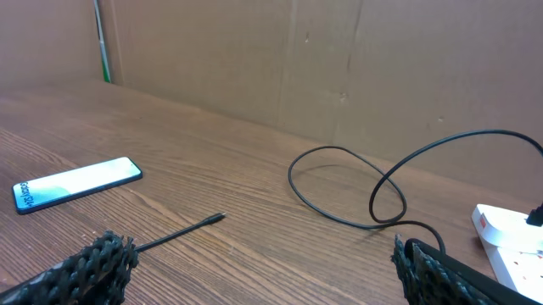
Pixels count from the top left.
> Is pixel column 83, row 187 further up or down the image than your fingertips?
Up
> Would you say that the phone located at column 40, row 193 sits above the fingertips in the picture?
Yes
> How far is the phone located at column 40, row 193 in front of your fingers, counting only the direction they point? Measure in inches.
About 9.6 in
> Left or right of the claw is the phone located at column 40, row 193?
Left
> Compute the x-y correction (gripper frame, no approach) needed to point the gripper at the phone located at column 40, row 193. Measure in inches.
Left: 12.5 in; down: 5.4 in
